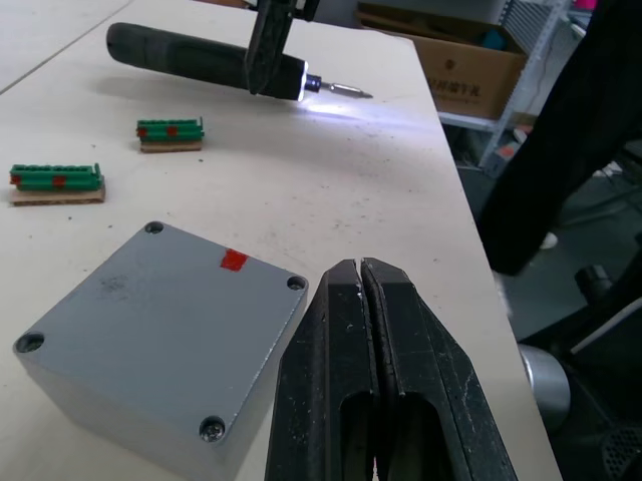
Is the separation between the lid at column 150, row 331 and the camera under 0.3 metres?
Answer:
Yes
Along the viewing direction, how far away is the spot at column 549, row 365? Give it in m.
Answer:
0.334 metres or so.
How far off is the spot at column 37, row 433 from whoever took this picture? Give it in m.
Answer:
Maybe 0.151 metres.
Give the depth of the spot at column 317, row 249 relative to the camera. Give it in m.
Answer:
Its depth is about 0.250 metres.
Please report the distance between the lens and the spot at column 376, row 218. Give it in m.
Answer:
About 0.282 metres.
Between the spot at column 277, row 113 and the spot at column 117, row 339, which is at greater depth?
Answer:
Farther: the spot at column 277, row 113
